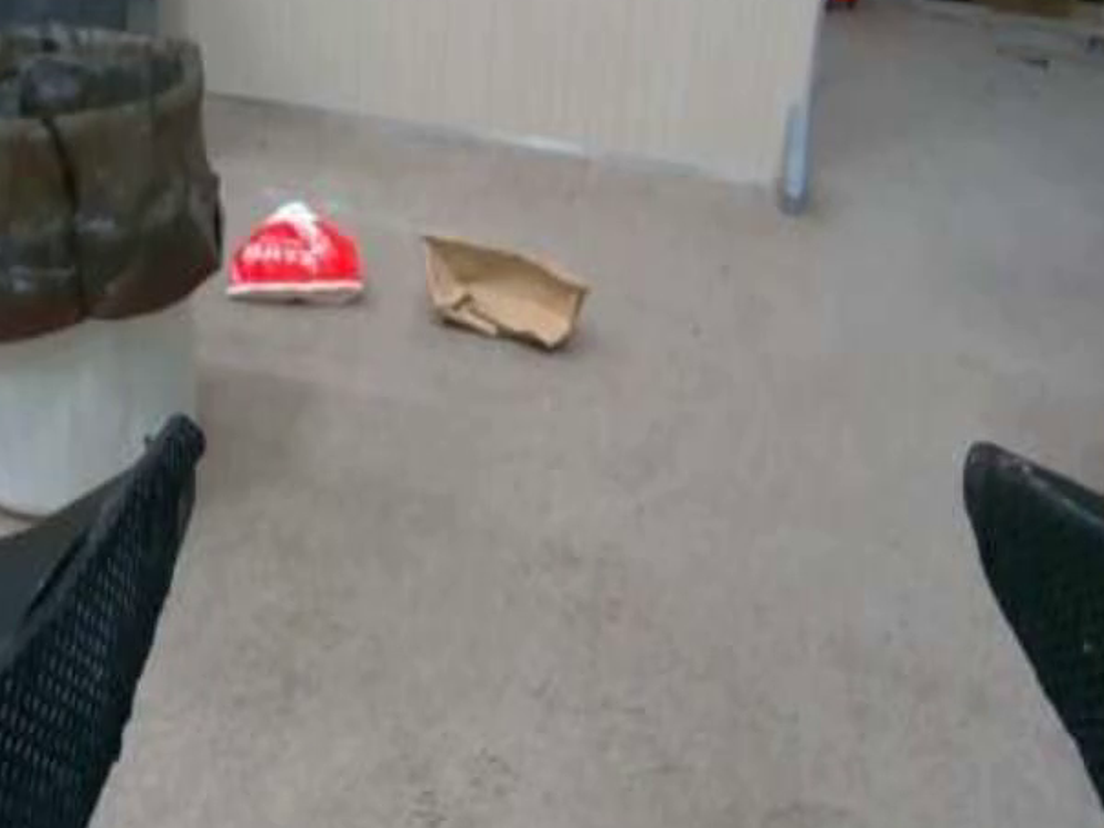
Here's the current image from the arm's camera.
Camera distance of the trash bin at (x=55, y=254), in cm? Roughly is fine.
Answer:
63 centimeters
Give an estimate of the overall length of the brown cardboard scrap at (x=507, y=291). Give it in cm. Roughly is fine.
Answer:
18 centimeters
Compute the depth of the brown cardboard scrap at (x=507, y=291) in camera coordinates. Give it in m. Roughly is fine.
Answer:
1.03 meters
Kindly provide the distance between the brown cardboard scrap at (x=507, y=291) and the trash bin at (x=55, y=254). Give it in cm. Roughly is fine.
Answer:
51 centimeters
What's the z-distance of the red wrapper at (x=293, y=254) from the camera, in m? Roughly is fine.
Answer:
1.07 meters
